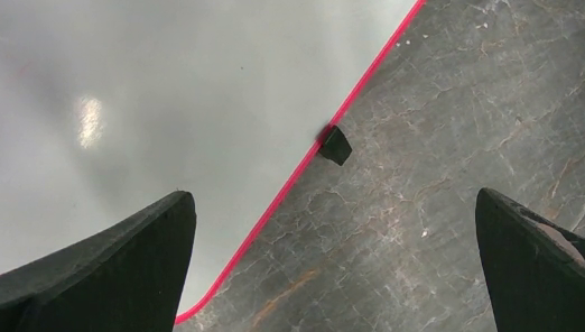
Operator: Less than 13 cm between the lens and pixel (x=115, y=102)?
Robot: No
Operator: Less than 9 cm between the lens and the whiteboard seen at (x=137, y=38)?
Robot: No
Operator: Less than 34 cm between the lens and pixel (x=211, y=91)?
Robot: Yes
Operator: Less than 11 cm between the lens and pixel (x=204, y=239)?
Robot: No
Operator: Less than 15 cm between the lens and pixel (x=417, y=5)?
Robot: No
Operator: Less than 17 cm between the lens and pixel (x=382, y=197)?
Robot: No
